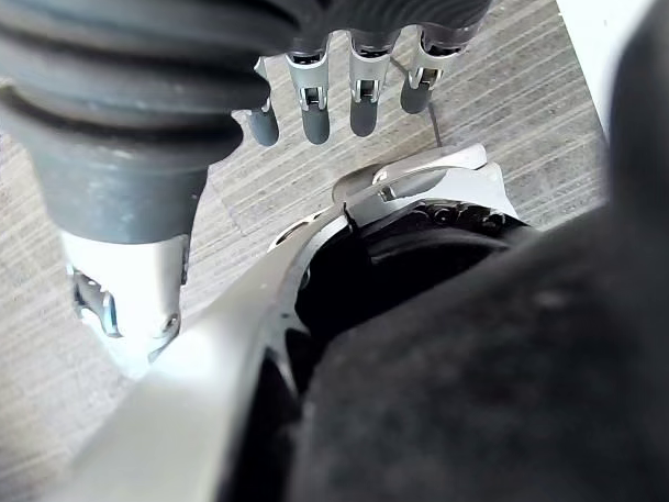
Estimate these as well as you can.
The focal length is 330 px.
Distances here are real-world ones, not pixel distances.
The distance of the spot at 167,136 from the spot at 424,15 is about 3.0 inches.
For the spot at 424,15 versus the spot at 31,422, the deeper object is the spot at 31,422.
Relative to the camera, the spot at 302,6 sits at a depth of 2.9 inches.
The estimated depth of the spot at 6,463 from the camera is 32.0 inches.
